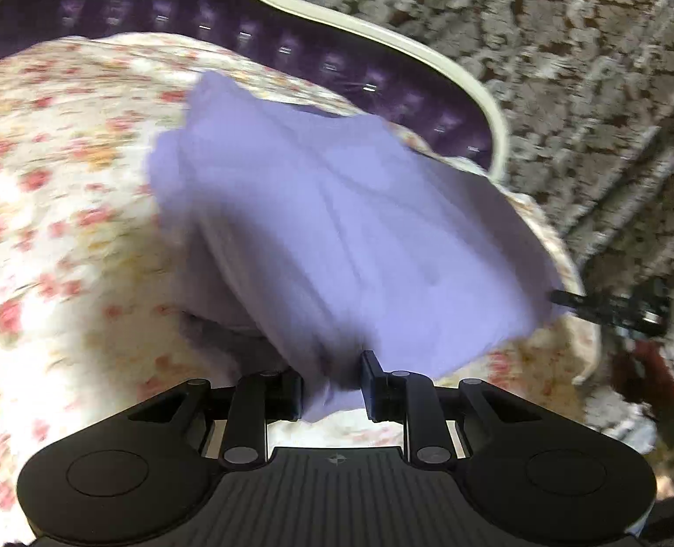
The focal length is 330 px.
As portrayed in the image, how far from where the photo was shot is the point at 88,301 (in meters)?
0.137

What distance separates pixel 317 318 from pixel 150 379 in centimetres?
9.1

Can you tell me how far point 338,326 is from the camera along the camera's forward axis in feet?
0.444

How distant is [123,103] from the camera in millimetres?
219

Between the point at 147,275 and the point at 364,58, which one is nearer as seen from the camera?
the point at 147,275

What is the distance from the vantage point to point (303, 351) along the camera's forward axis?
0.412 ft

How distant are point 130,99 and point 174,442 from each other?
12.05 inches

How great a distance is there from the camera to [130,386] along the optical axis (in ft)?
0.422

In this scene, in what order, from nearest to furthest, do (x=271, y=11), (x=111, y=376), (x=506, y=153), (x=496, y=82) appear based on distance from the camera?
(x=111, y=376)
(x=271, y=11)
(x=496, y=82)
(x=506, y=153)

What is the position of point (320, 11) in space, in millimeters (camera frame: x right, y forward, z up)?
(-33, 493, 527)

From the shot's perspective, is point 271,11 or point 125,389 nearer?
point 125,389

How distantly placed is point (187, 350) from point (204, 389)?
7.6 centimetres

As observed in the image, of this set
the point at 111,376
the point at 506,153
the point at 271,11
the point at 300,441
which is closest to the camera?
the point at 111,376

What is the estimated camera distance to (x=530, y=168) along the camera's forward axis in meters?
0.695

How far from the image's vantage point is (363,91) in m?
0.575

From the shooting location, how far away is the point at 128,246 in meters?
0.165

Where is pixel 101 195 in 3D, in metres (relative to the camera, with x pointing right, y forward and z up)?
(-0.157, 0.171, 0.054)

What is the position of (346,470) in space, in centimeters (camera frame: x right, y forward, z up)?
(0.2, 5.5, -3.9)

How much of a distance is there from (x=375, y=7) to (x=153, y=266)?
0.648 m

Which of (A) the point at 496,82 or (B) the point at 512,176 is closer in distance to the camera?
(A) the point at 496,82

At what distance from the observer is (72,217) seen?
0.500 ft

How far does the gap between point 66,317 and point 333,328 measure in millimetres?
143

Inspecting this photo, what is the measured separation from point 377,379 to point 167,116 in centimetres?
27.3
